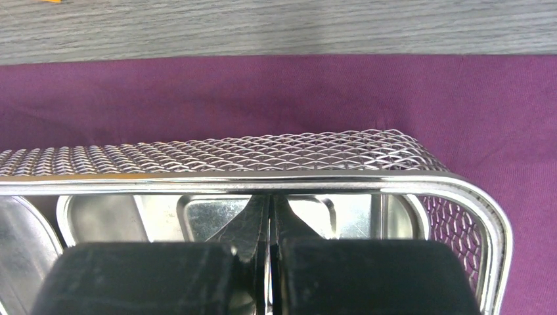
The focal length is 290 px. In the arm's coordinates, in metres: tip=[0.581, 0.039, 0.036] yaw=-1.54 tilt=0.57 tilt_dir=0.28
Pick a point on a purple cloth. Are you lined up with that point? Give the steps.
Purple cloth: pixel (472, 104)
Going straight down, the gripper lands at: (272, 186)
Offset right in the image ~ 0.094 m
Offset up in the image ~ 0.049 m
Image right, in the arm's axes = (cos(yaw), sin(yaw)) = (cos(-1.54), sin(-1.54)) = (0.031, -1.000)
Image up, in the arm's axes = (-sin(yaw), cos(yaw)) = (1.000, 0.031)
Move = offset right * image right + offset up * image up = 0.094 * (0.031, -1.000) + 0.049 * (1.000, 0.031) = (0.052, -0.092) m
Target = tip + move = (0.581, 0.039) + (0.052, -0.092) = (0.633, -0.053) m
Distance to move = sqrt(0.052**2 + (-0.092)**2) = 0.106 m
Lined up (within 0.02 m)? 0.106 >= 0.02, so no
